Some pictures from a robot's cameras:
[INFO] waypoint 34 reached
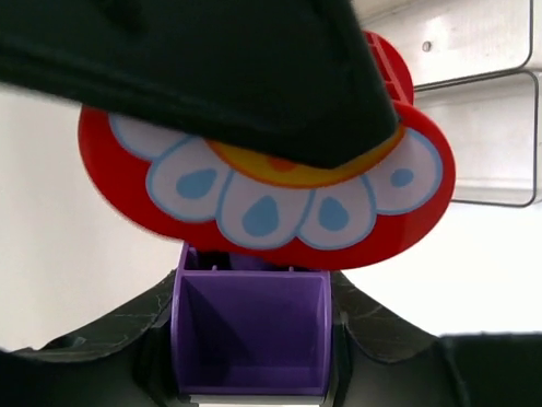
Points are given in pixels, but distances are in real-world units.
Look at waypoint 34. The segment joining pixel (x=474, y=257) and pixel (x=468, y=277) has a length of 1.8 cm.
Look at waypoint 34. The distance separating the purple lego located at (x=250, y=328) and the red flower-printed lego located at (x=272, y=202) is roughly 3.2 cm.
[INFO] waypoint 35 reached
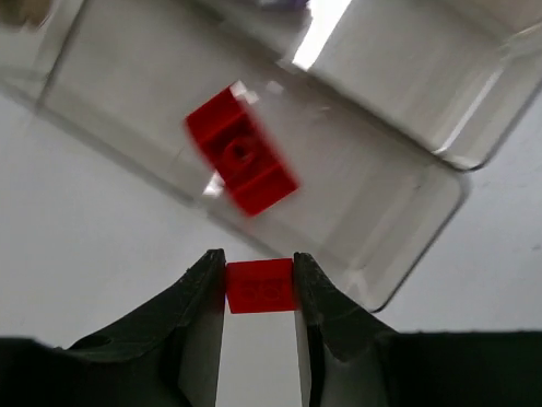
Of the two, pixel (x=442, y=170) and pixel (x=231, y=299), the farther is pixel (x=442, y=170).
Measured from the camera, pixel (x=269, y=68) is 24.2 cm away.
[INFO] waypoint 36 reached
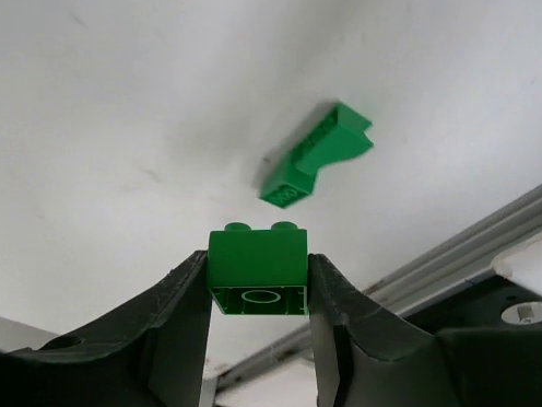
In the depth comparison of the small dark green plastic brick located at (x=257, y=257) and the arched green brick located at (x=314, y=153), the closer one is the small dark green plastic brick.
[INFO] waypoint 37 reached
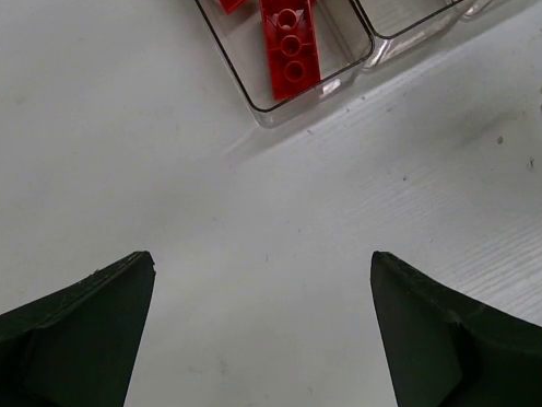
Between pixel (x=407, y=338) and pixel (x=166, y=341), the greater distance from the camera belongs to pixel (x=166, y=341).
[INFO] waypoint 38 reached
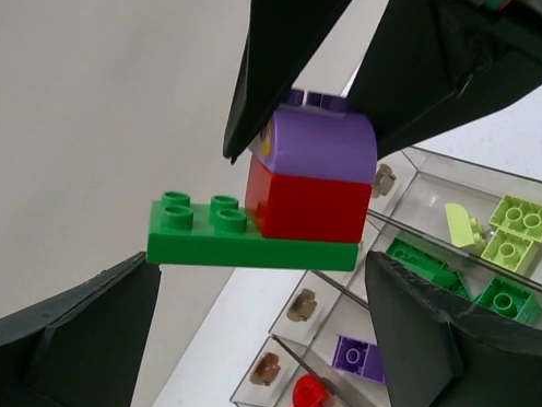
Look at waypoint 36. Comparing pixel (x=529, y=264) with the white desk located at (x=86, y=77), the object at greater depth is pixel (x=529, y=264).
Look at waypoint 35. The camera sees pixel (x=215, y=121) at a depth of 21.0 cm.
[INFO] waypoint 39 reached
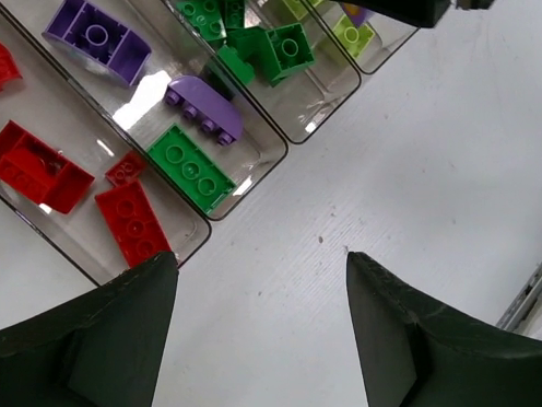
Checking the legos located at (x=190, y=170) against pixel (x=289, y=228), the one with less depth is the legos located at (x=190, y=170).
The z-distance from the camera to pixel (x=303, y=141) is 36.5 cm.
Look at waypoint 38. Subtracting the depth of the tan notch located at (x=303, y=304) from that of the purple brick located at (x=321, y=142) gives -32.7 cm.
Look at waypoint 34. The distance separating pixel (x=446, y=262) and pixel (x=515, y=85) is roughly 14.9 cm.
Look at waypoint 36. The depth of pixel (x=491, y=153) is 19.4 cm.
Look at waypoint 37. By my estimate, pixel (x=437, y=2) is 29.4 cm from the camera.
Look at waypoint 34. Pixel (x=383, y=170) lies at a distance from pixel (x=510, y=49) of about 28.3 cm.
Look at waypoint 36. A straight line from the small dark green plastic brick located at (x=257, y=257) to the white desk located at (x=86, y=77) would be 11.9 cm long.
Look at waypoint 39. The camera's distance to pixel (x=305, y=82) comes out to 36.9 cm.
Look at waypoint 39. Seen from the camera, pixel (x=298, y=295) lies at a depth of 36.9 cm.
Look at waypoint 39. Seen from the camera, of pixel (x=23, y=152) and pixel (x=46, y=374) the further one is pixel (x=23, y=152).
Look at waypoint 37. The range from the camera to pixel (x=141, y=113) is 30.4 cm.
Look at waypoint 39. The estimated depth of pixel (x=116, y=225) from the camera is 30.0 cm.
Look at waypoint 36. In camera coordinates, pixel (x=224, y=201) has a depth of 24.0 cm.
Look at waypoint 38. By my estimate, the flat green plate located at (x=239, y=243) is 12.1 cm from the camera.
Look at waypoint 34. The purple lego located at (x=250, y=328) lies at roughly 9.5 cm from the camera.
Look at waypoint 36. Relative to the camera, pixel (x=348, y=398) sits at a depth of 6.7 cm.
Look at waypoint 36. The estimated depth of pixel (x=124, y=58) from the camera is 17.8 cm.
